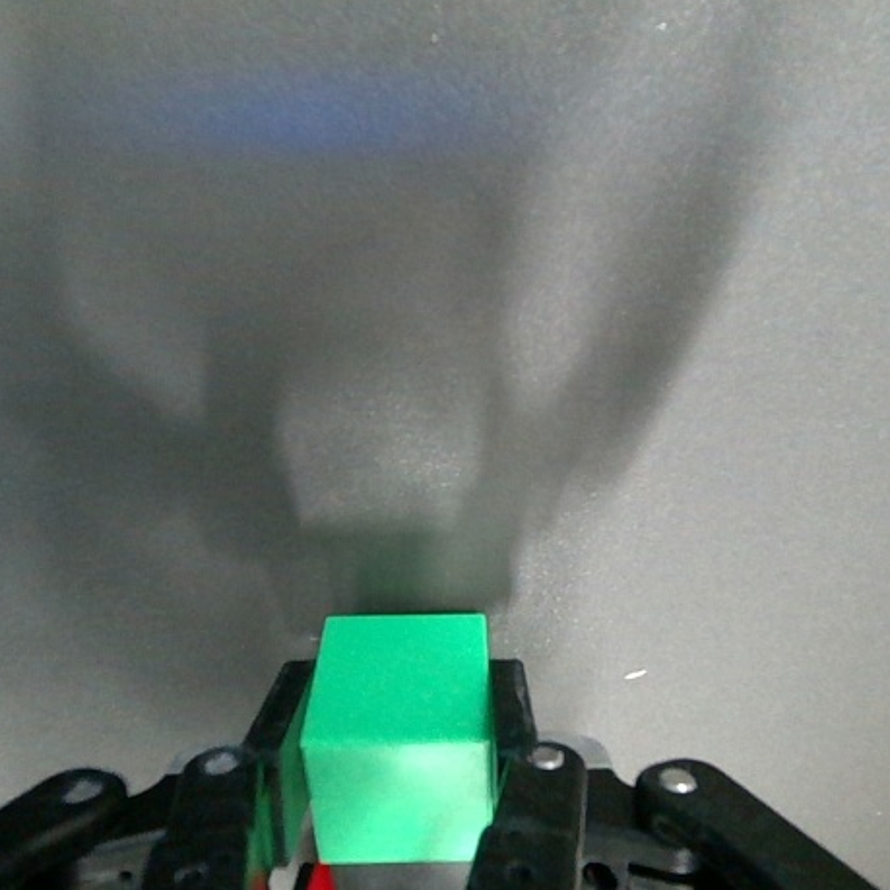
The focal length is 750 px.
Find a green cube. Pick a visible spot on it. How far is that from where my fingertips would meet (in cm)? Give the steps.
Where the fingertips would meet: pixel (404, 736), depth ~ 16.4 cm
Green cube: pixel (396, 743), depth ~ 13.5 cm
Ahead = object depth - fingertip depth = 13.5 - 16.4 = -2.9 cm
Right of the fingertips ~ 0.0 cm
Down from the fingertips ~ -1.0 cm
Straight-line distance = sqrt(ahead**2 + right**2 + down**2) = sqrt((-2.9)**2 + 0.0**2 + (-1.0)**2) = 3.1 cm
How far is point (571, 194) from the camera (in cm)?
12.4
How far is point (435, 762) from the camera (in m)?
0.136
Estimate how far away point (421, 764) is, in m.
0.137
